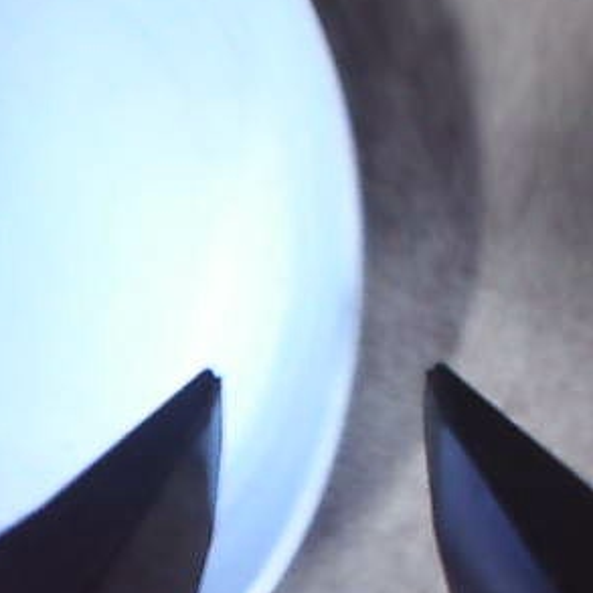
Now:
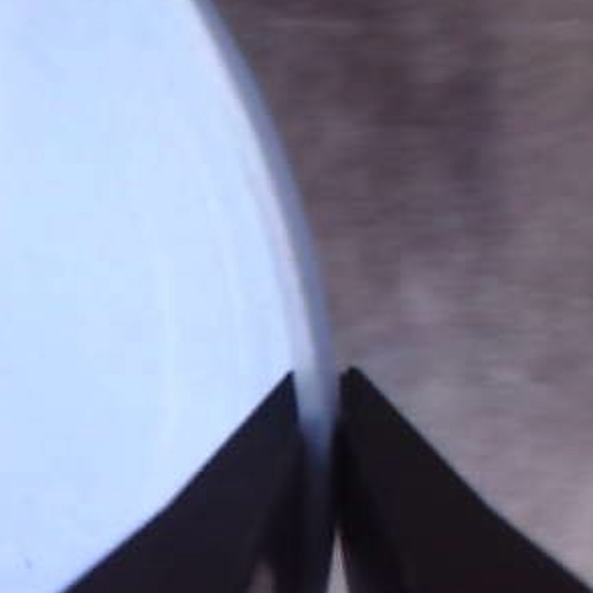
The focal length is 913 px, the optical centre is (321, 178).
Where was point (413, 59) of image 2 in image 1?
out of view
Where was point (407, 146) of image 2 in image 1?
[380, 98]
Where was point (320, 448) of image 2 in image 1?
on the gripper
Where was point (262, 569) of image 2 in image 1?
on the gripper
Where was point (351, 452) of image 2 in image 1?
on the gripper
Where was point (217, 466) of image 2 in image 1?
on the gripper
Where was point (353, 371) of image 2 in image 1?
on the gripper
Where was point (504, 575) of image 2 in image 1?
on the gripper
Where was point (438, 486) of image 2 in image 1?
on the gripper
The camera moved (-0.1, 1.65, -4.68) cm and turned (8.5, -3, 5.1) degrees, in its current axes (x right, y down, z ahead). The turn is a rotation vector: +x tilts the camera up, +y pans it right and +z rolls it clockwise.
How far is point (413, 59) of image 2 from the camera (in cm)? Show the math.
Match in image 1: out of view, so can't triangulate
Depth by eye ≈ 21.5 cm
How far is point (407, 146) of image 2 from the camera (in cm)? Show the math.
Match in image 1: (380, 98)
Lens distortion: small
Corrected for the turn = (380, 98) rotated by (-8.5, 3, -5.1) degrees = (427, 226)
Parallax in y = 226 - 146 = 80 px
Pixels from centre = 226 - 178 = 48 px
Depth = (focal length * move down - pixels from centre * move ahead) / parallax = (913 * 1.65 - 48 * (-4.68)) / 80 = (1506.45 - (-224.64)) / 80 = 1731.09 / 80 = 21.6 cm
